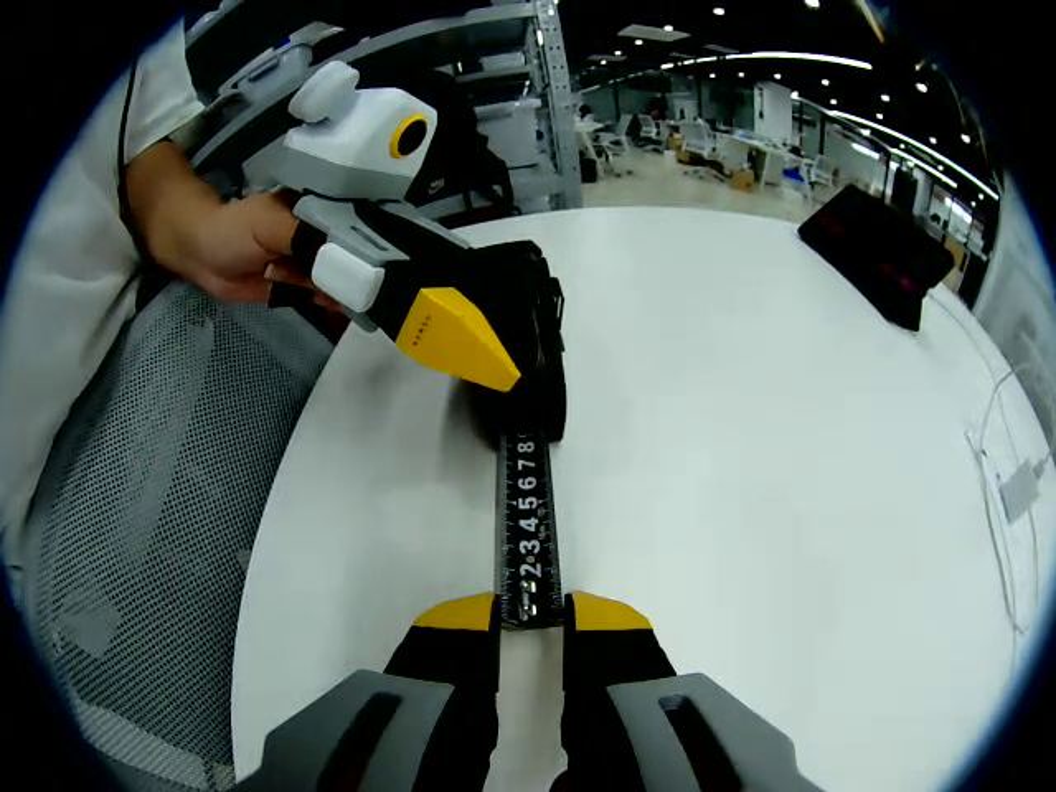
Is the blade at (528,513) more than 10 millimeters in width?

Yep

